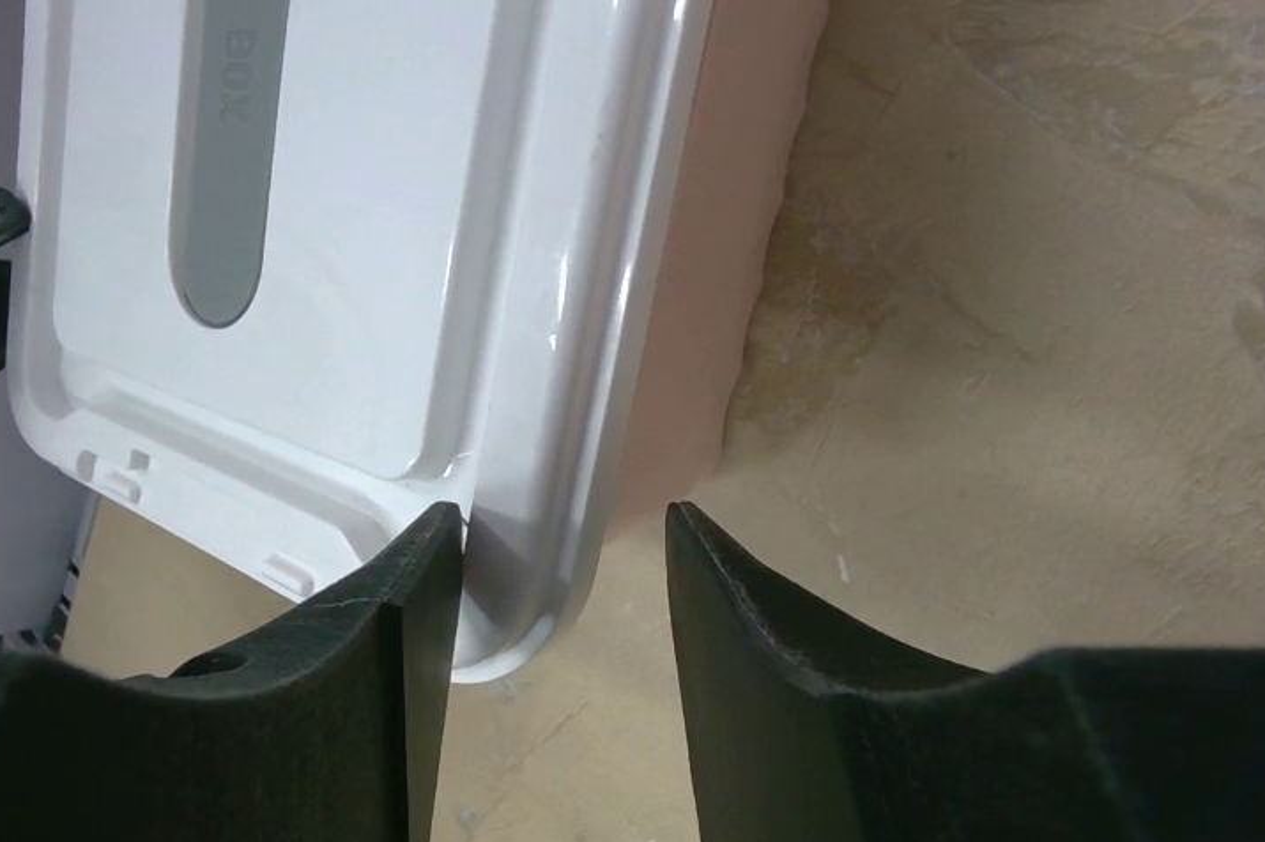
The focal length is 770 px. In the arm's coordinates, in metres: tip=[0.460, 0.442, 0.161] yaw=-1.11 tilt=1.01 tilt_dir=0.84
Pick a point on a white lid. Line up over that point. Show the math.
White lid: pixel (406, 239)
Going straight down, the gripper lands at: (564, 515)
Offset right in the picture: about -0.028 m
Offset up in the picture: about 0.054 m
Picture right, in the arm's axes = (cos(yaw), sin(yaw)) = (cos(-1.11), sin(-1.11)) = (0.445, -0.896)
Picture up, in the arm's axes = (-sin(yaw), cos(yaw)) = (0.896, 0.445)
Move = offset right * picture right + offset up * picture up = -0.028 * (0.445, -0.896) + 0.054 * (0.896, 0.445) = (0.036, 0.049) m
Goal = tip + move = (0.460, 0.442) + (0.036, 0.049) = (0.496, 0.491) m
Distance to move = sqrt(0.036^2 + 0.049^2) = 0.061 m
Lined up before moving (within 0.02 m)? 0.061 >= 0.02, so no
